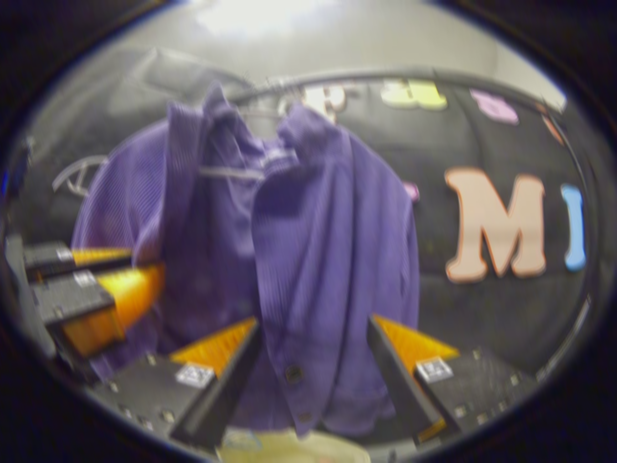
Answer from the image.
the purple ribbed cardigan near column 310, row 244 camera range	18 centimeters.
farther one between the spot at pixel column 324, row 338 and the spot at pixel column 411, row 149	The spot at pixel column 411, row 149.
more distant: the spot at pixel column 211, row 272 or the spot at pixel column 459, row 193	The spot at pixel column 459, row 193.
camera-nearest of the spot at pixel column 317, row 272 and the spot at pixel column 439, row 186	The spot at pixel column 317, row 272.
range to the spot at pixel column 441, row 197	42 centimeters.
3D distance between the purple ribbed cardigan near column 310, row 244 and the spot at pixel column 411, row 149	48 centimeters.
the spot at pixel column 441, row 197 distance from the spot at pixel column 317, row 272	42 centimeters.
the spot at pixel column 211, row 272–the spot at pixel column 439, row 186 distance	51 centimeters.
